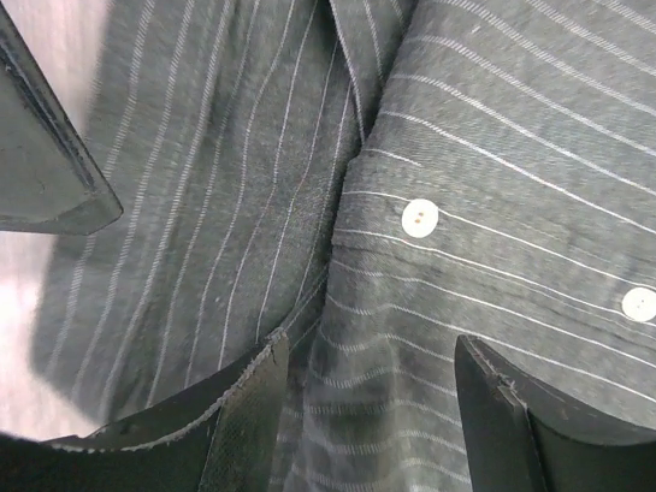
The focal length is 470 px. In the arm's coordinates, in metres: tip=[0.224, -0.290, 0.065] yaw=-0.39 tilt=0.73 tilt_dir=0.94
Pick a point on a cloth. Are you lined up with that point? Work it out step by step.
Cloth: pixel (581, 135)
Where the gripper would land if lowered vertically: (375, 342)
Gap right in the image ≈ 0.068 m
Gap up in the image ≈ 0.066 m
Image right, in the arm's axes = (cos(yaw), sin(yaw)) = (cos(-0.39), sin(-0.39)) = (0.925, -0.380)
Image up, in the arm's axes = (-sin(yaw), cos(yaw)) = (0.380, 0.925)
Move = gap right × image right + gap up × image up = 0.068 × (0.925, -0.380) + 0.066 × (0.380, 0.925) = (0.088, 0.035) m
New position = tip + move = (0.224, -0.290) + (0.088, 0.035) = (0.312, -0.255) m
Distance to move = √(0.088² + 0.035²) = 0.095 m
Lined up (within 0.02 m)? 0.095 ≥ 0.02, so no
